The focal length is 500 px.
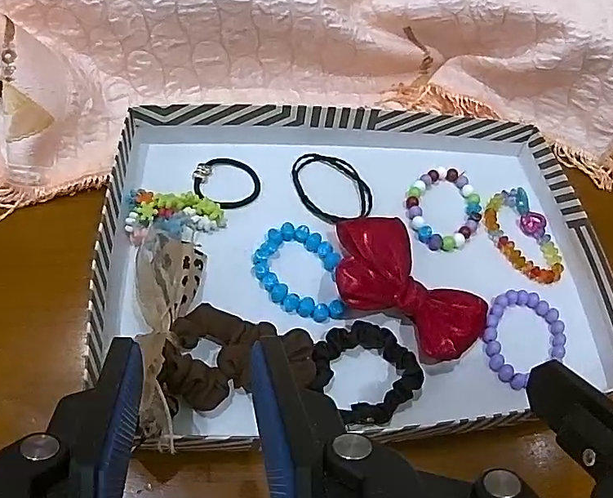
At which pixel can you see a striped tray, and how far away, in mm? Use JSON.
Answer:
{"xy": [330, 117], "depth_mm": 361}

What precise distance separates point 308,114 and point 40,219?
207 mm

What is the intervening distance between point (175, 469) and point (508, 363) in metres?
0.21

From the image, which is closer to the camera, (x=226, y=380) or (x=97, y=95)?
(x=226, y=380)

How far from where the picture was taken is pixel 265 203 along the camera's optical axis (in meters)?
0.34

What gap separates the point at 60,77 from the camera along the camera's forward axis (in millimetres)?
322

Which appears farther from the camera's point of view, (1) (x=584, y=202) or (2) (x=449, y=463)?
(1) (x=584, y=202)

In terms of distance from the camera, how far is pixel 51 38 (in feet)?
1.13

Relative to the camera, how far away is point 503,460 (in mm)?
261

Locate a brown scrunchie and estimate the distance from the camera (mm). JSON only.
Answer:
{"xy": [199, 394], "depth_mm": 237}

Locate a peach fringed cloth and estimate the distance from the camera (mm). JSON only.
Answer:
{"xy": [281, 2], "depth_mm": 348}

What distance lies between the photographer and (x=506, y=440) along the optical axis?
0.881 feet

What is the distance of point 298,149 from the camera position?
0.37 m

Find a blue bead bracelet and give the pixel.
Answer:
(297,272)

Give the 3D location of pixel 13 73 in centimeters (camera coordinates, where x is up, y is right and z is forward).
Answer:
(12.4, -20.0, 29.1)

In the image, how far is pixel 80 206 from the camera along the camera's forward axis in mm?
326

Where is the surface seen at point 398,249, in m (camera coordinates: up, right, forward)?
(-0.001, 0.058, 0.313)

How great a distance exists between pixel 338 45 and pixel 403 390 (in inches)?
10.84

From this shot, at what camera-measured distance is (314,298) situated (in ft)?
0.99

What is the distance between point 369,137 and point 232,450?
0.817 ft

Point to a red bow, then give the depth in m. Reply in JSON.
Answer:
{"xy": [411, 296], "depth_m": 0.289}

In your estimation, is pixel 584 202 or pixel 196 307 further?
pixel 584 202
